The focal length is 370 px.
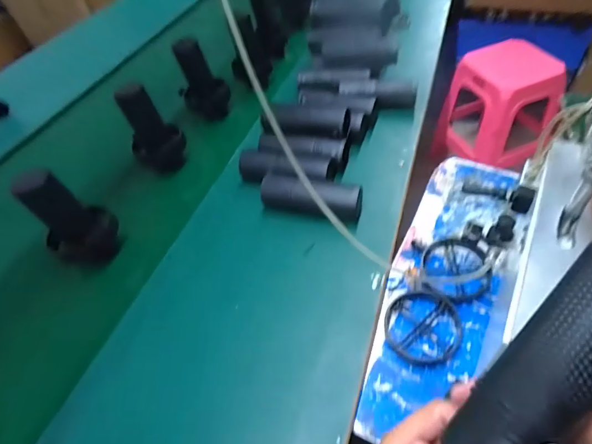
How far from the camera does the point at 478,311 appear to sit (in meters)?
0.496

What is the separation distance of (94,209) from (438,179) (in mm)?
586

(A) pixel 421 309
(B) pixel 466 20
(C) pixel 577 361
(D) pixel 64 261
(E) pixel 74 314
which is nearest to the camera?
(C) pixel 577 361

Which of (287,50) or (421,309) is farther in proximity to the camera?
(287,50)

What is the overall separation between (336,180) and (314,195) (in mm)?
254

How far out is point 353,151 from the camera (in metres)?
0.735

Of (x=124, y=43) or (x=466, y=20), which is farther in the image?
(x=466, y=20)

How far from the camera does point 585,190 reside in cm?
35.9

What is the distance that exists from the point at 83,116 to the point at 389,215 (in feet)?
2.656

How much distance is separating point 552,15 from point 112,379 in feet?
6.335

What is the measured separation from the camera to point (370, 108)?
713 mm

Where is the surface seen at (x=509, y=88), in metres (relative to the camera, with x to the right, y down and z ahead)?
(0.769, -0.478, 1.261)

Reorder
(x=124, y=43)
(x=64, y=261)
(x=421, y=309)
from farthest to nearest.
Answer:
1. (x=124, y=43)
2. (x=64, y=261)
3. (x=421, y=309)

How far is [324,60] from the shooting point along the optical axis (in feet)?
2.786

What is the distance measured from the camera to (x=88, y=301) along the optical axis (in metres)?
0.829

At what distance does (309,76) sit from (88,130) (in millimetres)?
565

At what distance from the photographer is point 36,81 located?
1040 millimetres

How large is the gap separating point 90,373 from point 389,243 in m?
0.436

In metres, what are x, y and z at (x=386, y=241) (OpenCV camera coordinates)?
(0.144, 0.030, 0.569)

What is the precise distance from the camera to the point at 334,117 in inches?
26.65

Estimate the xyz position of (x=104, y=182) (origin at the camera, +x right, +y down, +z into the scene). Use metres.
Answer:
(-0.472, -0.100, 0.988)

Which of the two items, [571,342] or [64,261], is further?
[64,261]

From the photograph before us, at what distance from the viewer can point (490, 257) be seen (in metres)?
0.425
